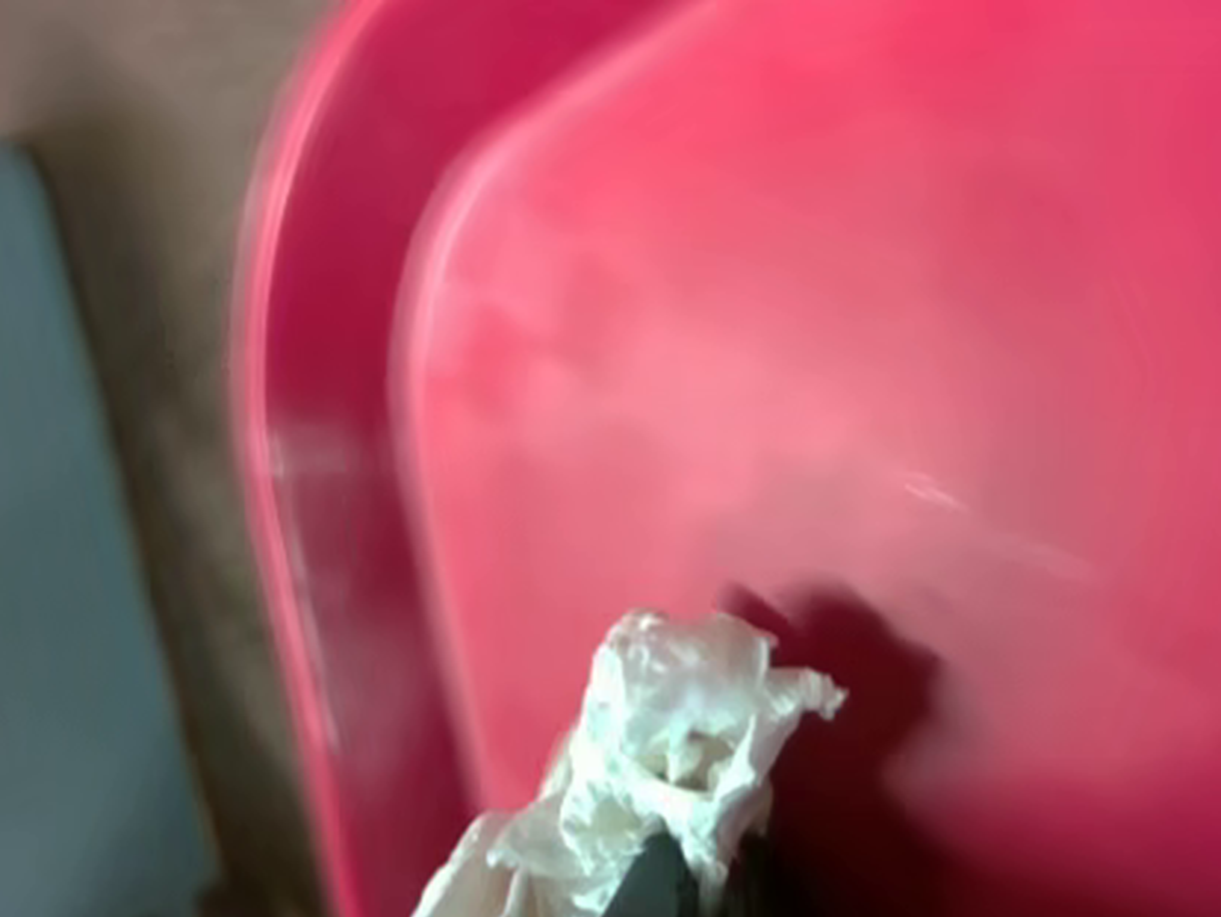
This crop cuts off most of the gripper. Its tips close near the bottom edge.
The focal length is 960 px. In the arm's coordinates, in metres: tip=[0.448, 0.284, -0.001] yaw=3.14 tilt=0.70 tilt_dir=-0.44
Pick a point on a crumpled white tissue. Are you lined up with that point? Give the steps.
Crumpled white tissue: at (653, 776)
Where the gripper would land if lowered straight down: (749, 849)
Gap right in the image ≈ 0.003 m
Gap up in the image ≈ 0.016 m
Image right, in the arm's axes = (cos(yaw), sin(yaw)) = (cos(3.14), sin(3.14)) = (-1.000, 0.002)
Image up, in the arm's axes = (-sin(yaw), cos(yaw)) = (-0.002, -1.000)
Move = gap right * image right + gap up * image up = 0.003 * (-1.000, 0.002) + 0.016 * (-0.002, -1.000) = (-0.003, -0.016) m
New position = tip + move = (0.448, 0.284) + (-0.003, -0.016) = (0.445, 0.268) m
Length of the move = sqrt((-0.003)^2 + (-0.016)^2) = 0.016 m
Lined up (within 0.02 m)? 0.016 < 0.02, so yes
